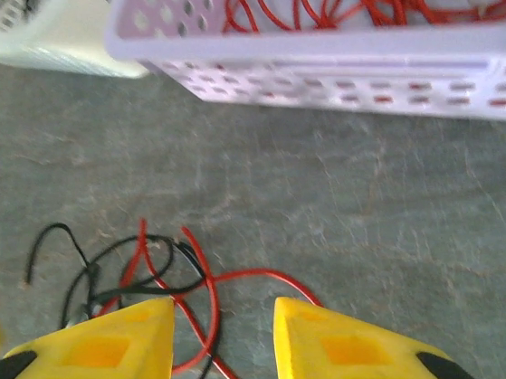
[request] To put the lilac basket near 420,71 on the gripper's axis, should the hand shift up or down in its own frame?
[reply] up
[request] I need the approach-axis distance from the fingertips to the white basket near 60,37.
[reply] approximately 12.3 cm
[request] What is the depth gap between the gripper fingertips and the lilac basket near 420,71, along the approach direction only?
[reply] approximately 5.0 cm
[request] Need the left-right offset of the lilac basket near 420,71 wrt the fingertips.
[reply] right: 6.3 cm
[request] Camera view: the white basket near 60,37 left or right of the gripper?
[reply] left
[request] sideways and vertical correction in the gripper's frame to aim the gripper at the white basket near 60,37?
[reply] left: 8.3 cm; up: 6.0 cm
